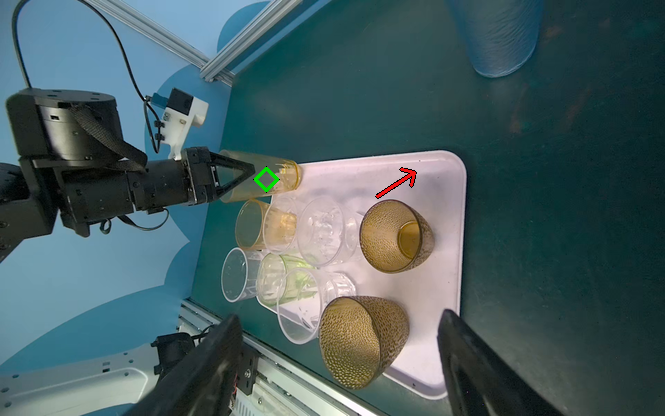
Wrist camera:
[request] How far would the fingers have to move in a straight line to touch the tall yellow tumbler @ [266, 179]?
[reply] 34.7 cm.
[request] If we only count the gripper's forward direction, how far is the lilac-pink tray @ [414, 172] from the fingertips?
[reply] 24.9 cm.
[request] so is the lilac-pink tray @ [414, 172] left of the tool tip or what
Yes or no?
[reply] No.
